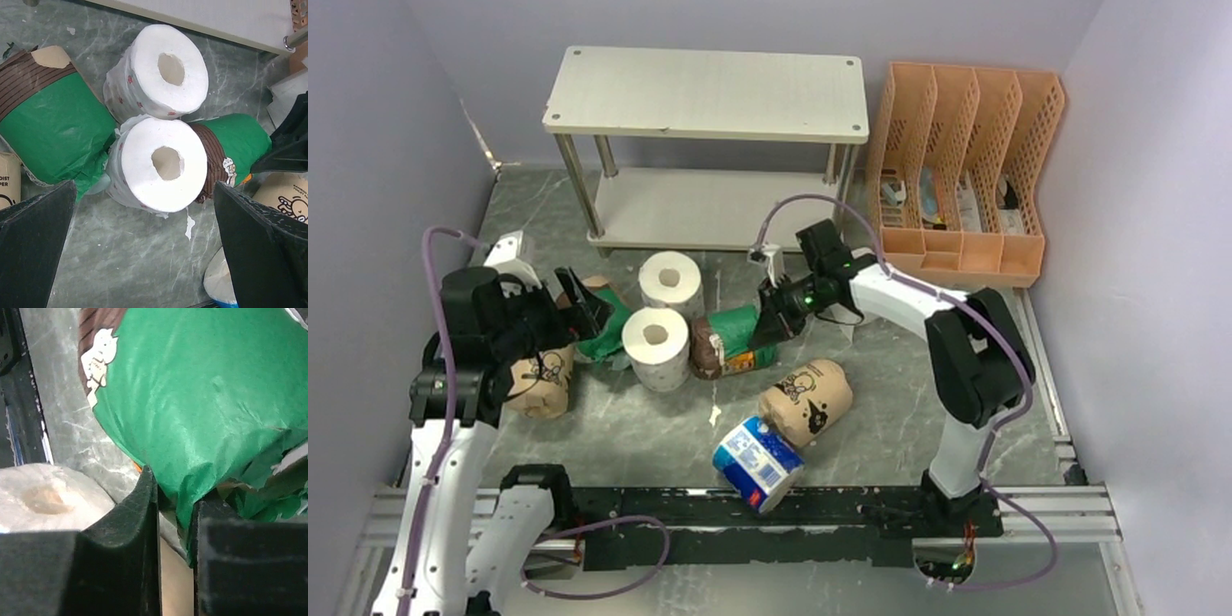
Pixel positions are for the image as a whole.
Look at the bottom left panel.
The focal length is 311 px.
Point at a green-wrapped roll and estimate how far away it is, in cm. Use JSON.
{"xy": [213, 386], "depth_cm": 11.1}
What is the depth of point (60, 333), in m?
0.330
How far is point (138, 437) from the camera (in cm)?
13.1
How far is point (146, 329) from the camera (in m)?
0.126
